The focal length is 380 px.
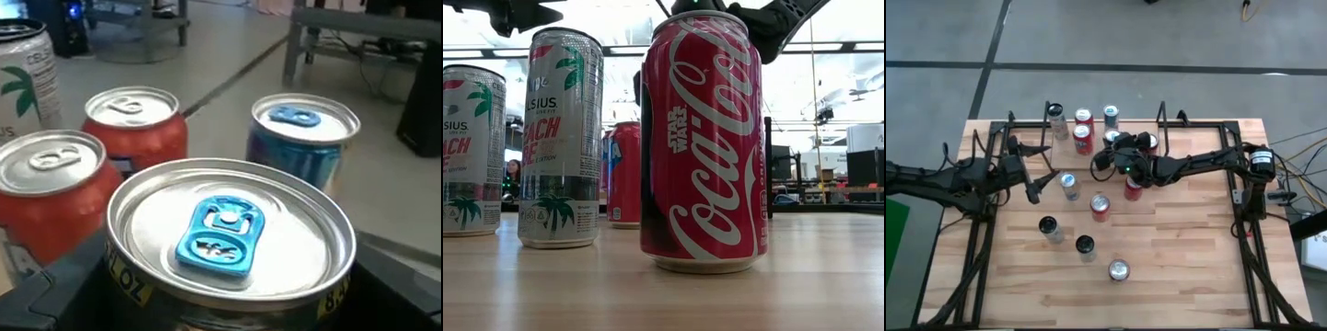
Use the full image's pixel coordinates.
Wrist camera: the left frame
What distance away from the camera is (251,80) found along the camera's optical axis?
294.7cm

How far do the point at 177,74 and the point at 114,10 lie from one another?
1.02 m

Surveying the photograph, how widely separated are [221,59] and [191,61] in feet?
0.89

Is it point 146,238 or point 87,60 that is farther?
point 87,60

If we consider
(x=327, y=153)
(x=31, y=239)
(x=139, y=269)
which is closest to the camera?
(x=139, y=269)

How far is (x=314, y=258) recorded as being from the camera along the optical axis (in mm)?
76

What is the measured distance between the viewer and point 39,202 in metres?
0.15

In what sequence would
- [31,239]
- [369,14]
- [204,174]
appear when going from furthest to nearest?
[369,14], [31,239], [204,174]

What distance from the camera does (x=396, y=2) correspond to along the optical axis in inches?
100.57

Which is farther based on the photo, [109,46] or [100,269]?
[109,46]

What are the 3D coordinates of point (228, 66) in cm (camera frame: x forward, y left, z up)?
(318.8, -5.9, 81.1)

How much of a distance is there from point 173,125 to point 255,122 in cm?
5.2

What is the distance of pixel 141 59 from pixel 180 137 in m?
3.19

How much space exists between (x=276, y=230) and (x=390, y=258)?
0.03m

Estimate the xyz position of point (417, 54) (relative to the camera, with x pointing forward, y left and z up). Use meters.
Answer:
(2.623, -1.282, 0.720)

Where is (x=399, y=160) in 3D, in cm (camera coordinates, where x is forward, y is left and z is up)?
(210.1, -93.7, 2.4)

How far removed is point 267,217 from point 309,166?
10.1 cm

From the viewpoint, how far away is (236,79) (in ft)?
9.71

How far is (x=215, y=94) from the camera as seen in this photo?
271.9 centimetres

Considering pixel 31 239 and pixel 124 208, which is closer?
pixel 124 208

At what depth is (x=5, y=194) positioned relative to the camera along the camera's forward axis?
153 millimetres

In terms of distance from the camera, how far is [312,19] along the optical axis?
8.600ft

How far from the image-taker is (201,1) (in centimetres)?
501.2
